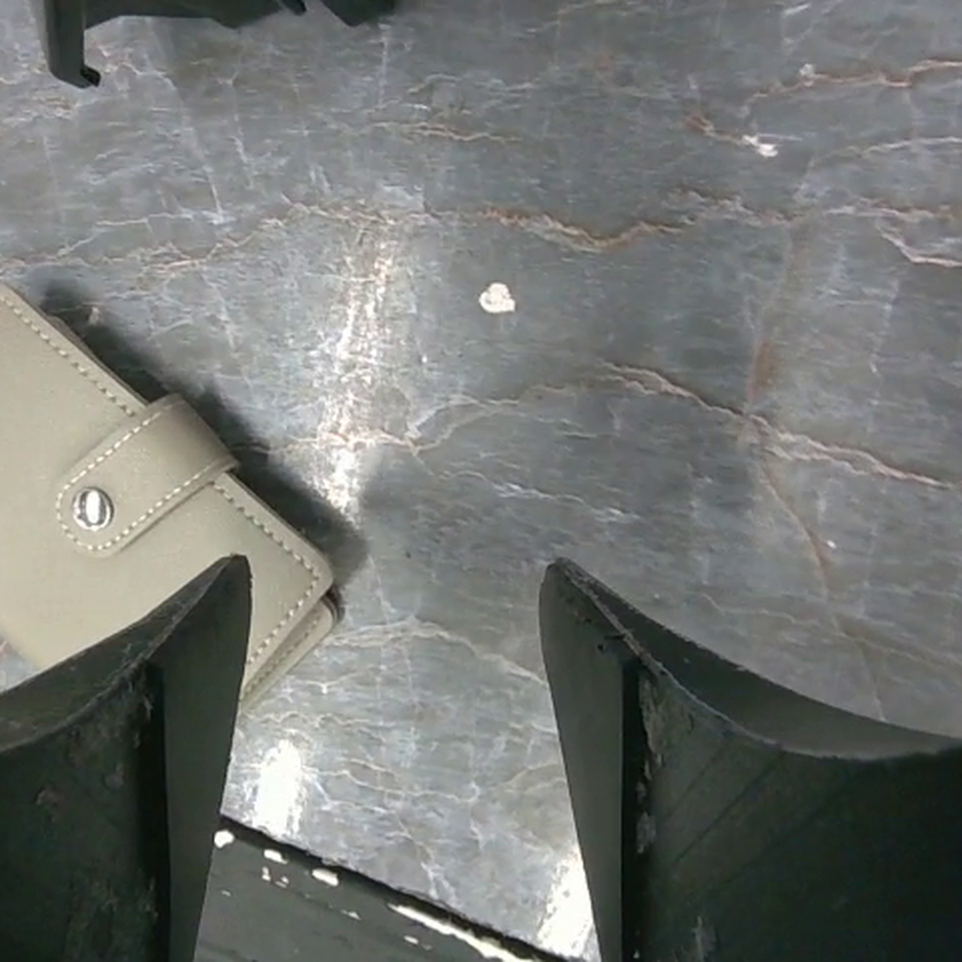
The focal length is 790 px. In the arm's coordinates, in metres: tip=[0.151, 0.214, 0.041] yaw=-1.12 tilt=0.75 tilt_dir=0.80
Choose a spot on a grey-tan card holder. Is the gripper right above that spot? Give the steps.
Grey-tan card holder: at (61, 500)
Where the gripper would land: (433, 536)
Gap right in the picture ≈ -0.084 m
Gap up in the picture ≈ 0.007 m
Picture right, in the arm's axes = (cos(yaw), sin(yaw)) = (cos(-1.12), sin(-1.12)) = (0.436, -0.900)
Picture up, in the arm's axes = (-sin(yaw), cos(yaw)) = (0.900, 0.436)
Move = gap right · picture right + gap up · picture up = -0.084 · (0.436, -0.900) + 0.007 · (0.900, 0.436) = (-0.030, 0.079) m
New position = tip + move = (0.151, 0.214) + (-0.030, 0.079) = (0.121, 0.293) m
Length of the move = √((-0.030)² + 0.079²) = 0.085 m
Lined up (within 0.02 m)? 0.085 ≥ 0.02, so no
